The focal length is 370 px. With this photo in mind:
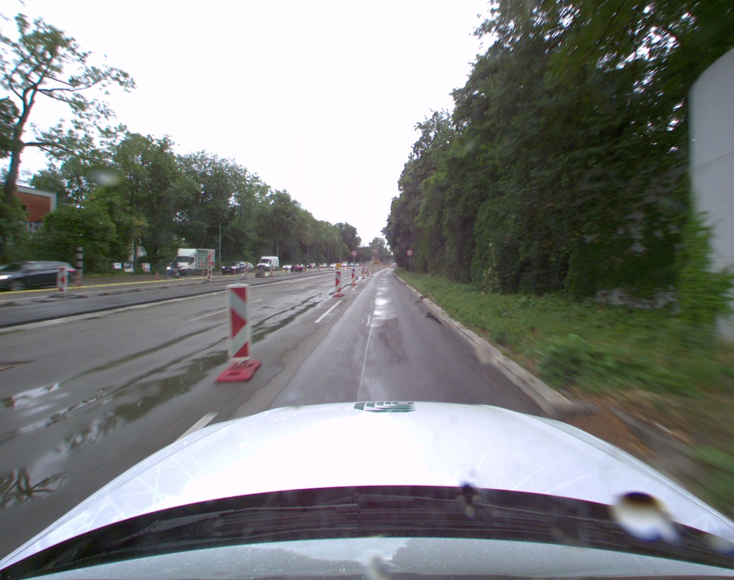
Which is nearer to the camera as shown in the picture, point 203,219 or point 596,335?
point 596,335

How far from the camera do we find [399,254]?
72.9 meters

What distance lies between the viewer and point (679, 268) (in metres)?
6.62

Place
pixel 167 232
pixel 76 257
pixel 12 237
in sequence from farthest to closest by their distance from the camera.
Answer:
pixel 167 232
pixel 76 257
pixel 12 237

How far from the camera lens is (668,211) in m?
7.22

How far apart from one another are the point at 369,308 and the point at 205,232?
39.7m

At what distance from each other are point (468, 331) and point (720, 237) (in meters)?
4.28

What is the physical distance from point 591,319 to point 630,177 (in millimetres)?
6495

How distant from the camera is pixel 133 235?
36.1 meters

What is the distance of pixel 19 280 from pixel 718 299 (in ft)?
84.3

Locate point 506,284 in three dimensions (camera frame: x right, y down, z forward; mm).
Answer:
(5848, -237, 15116)

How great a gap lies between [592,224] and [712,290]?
13.5 ft

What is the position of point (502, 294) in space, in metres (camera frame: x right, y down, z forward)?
(4.86, 0.14, 13.04)

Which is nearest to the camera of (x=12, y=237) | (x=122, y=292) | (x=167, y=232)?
(x=122, y=292)

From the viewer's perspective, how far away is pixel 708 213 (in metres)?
5.63

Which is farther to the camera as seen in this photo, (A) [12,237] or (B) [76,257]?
(B) [76,257]

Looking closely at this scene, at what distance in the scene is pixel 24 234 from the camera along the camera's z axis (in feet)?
81.2

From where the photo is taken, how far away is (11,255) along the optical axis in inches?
1012

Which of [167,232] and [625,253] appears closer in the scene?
[625,253]

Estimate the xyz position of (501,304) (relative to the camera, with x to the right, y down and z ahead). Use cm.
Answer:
(357, 35, 962)

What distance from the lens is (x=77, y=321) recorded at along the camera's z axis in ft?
33.0

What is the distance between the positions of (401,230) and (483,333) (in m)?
48.8

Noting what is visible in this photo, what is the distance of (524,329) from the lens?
288 inches
